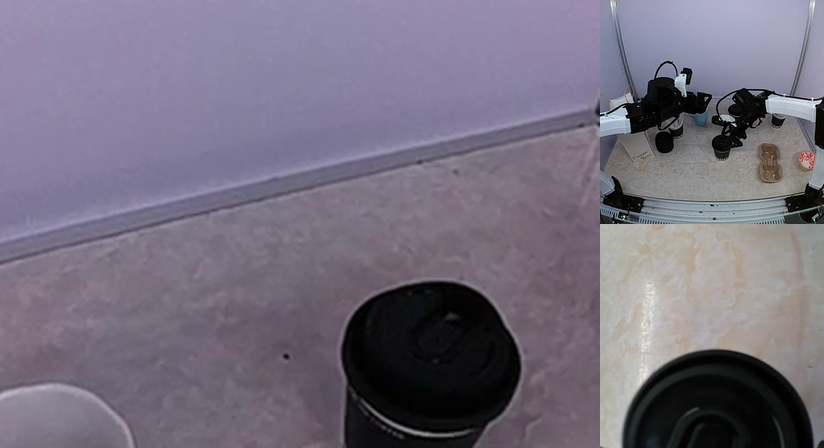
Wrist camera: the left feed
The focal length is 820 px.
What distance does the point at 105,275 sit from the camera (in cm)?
56.8

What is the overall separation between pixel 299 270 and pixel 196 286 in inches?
2.99

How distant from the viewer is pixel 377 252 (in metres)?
0.617

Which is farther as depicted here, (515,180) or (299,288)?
(515,180)

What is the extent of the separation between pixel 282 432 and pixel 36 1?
1.018 feet

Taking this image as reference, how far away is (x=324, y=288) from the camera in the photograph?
583 millimetres

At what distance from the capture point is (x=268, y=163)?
0.679 meters

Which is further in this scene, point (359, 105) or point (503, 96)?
point (503, 96)

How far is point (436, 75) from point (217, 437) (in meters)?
0.384

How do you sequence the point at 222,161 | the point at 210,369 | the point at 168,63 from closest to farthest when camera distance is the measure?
the point at 210,369 < the point at 168,63 < the point at 222,161

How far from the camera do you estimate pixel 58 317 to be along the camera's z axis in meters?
0.532

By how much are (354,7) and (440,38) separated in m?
0.099

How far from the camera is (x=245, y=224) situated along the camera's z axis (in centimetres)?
62.4

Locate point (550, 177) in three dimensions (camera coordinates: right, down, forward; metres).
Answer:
(0.227, -0.042, 0.723)

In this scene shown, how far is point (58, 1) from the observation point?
1.661ft

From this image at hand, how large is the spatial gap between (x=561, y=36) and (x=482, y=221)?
0.226m

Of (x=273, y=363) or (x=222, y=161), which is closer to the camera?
(x=273, y=363)

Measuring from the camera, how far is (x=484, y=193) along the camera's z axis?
69.0 centimetres

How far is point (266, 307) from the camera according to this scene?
22.10 inches

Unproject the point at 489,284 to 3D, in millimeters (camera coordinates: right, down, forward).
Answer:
(141, 46, 603)

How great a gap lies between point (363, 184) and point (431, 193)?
5.7 cm

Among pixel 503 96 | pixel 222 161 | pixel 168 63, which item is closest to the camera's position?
pixel 168 63

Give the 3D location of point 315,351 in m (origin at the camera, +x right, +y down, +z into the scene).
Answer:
(0.009, 0.084, 0.536)
